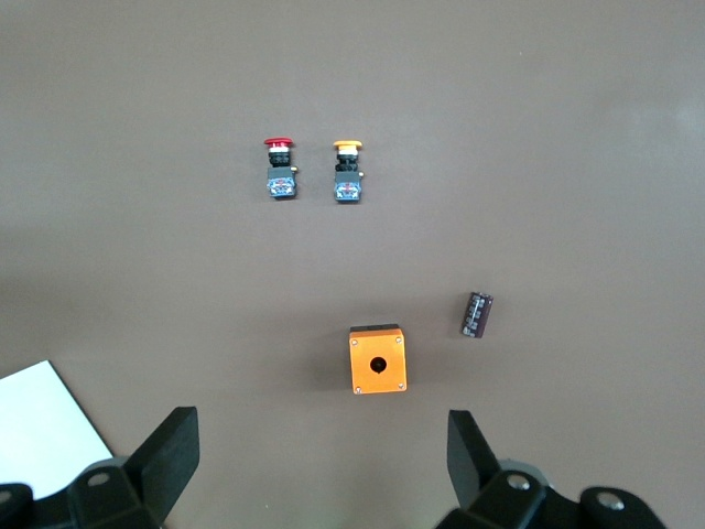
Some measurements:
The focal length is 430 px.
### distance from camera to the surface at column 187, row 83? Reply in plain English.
The surface at column 187, row 83 sits about 58.8 cm away.

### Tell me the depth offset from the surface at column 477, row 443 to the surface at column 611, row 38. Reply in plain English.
45.5 cm farther.

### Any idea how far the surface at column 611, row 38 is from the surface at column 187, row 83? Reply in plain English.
Somewhere around 58.7 cm.

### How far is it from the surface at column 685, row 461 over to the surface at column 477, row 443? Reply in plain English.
Looks like 74.8 cm.

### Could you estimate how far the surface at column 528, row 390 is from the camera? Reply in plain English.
About 63.7 cm from the camera.

